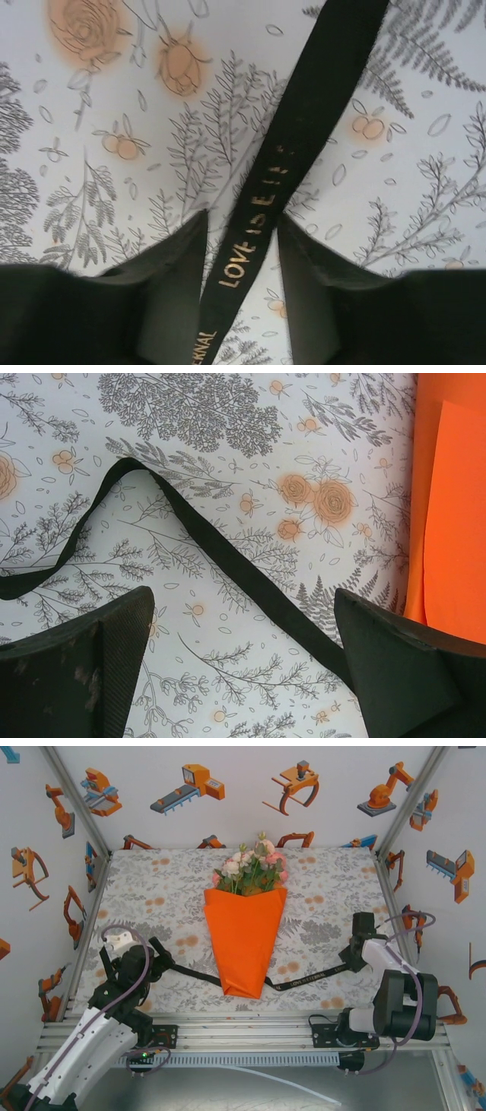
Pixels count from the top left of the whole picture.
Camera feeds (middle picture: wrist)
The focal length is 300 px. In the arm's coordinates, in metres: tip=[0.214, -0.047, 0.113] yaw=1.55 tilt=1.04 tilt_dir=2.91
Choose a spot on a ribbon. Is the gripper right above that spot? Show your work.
Ribbon: at (221, 556)
Going straight down, the gripper lands at: (201, 593)
Gap right in the image ≈ 0.015 m
Gap up in the image ≈ 0.031 m
Image right, in the arm's axes = (cos(yaw), sin(yaw)) = (cos(1.55), sin(1.55)) = (0.021, 1.000)
Image up, in the arm's axes = (-sin(yaw), cos(yaw)) = (-1.000, 0.021)
Move = gap right × image right + gap up × image up = 0.015 × (0.021, 1.000) + 0.031 × (-1.000, 0.021) = (-0.031, 0.016) m
Goal = tip + move = (0.214, -0.047) + (-0.031, 0.016) = (0.183, -0.031) m
Length of the move = √((-0.031)² + 0.016²) = 0.035 m
Lined up (within 0.02 m)? 0.035 ≥ 0.02, so no
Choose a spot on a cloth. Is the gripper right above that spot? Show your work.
Cloth: at (228, 434)
Going straight down, the gripper lands at: (201, 593)
Gap right in the image ≈ 0.019 m
Gap up in the image ≈ 0.139 m
Image right, in the arm's axes = (cos(yaw), sin(yaw)) = (cos(1.55), sin(1.55)) = (0.021, 1.000)
Image up, in the arm's axes = (-sin(yaw), cos(yaw)) = (-1.000, 0.021)
Move = gap right × image right + gap up × image up = 0.019 × (0.021, 1.000) + 0.139 × (-1.000, 0.021) = (-0.139, 0.022) m
Goal = tip + move = (0.214, -0.047) + (-0.139, 0.022) = (0.075, -0.025) m
Length of the move = √((-0.139)² + 0.022²) = 0.141 m
Lined up (within 0.02 m)? 0.141 ≥ 0.02, so no
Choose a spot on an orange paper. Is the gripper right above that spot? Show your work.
Orange paper: at (456, 525)
Going straight down, the gripper lands at: (201, 593)
Gap right in the image ≈ 0.229 m
Gap up in the image ≈ 0.065 m
Image right, in the arm's axes = (cos(yaw), sin(yaw)) = (cos(1.55), sin(1.55)) = (0.021, 1.000)
Image up, in the arm's axes = (-sin(yaw), cos(yaw)) = (-1.000, 0.021)
Move = gap right × image right + gap up × image up = 0.229 × (0.021, 1.000) + 0.065 × (-1.000, 0.021) = (-0.060, 0.230) m
Goal = tip + move = (0.214, -0.047) + (-0.060, 0.230) = (0.154, 0.183) m
Length of the move = √((-0.060)² + 0.230²) = 0.238 m
Lined up (within 0.02 m)? 0.238 ≥ 0.02, so no
